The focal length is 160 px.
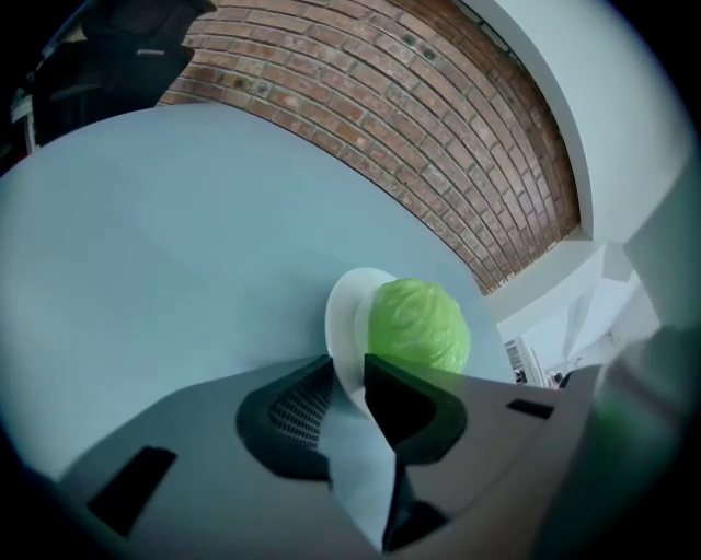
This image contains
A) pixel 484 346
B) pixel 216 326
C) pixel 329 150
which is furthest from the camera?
pixel 329 150

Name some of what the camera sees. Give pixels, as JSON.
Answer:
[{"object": "cabbage", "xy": [417, 326]}, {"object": "plate", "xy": [341, 322]}]

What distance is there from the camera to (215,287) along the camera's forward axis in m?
0.094

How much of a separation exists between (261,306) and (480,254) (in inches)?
34.01

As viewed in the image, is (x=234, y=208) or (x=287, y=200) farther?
(x=287, y=200)

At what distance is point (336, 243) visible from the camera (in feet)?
0.675

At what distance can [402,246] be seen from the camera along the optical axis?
1.071 ft

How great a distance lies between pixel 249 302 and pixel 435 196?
0.625 metres

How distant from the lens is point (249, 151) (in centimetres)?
21.5

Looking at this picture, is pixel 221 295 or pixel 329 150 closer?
pixel 221 295

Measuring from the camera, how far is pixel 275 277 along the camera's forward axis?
0.130m

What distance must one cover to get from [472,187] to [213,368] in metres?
0.740

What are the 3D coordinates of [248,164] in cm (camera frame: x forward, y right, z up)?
(19.3, -15.1, 16.8)

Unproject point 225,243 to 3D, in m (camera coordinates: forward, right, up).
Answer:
(0.117, -0.104, 0.029)

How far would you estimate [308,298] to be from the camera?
13.8 cm

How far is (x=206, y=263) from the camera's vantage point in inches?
3.87

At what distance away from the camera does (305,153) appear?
1.100 ft

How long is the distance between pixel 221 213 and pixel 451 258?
642 mm
